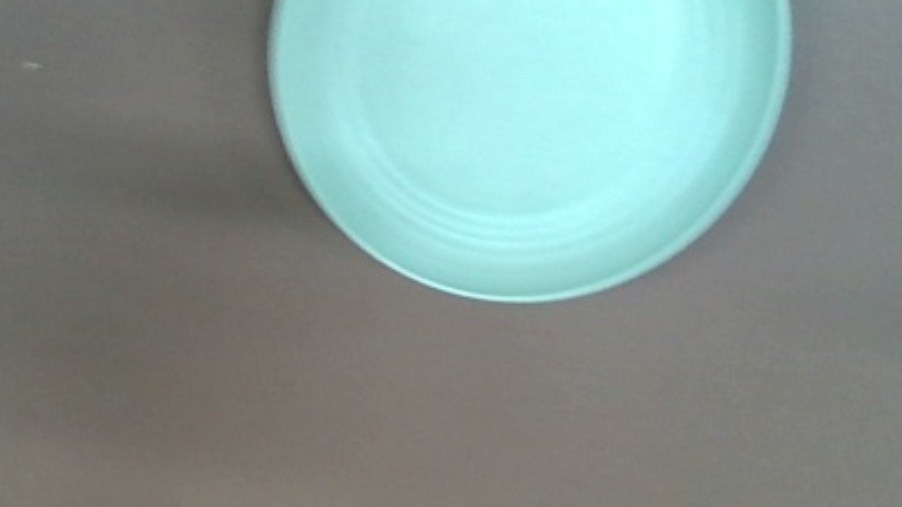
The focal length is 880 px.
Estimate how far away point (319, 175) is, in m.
0.419
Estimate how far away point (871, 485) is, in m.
0.456
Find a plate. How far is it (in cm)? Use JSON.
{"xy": [530, 55], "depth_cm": 40.4}
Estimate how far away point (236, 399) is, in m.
0.488
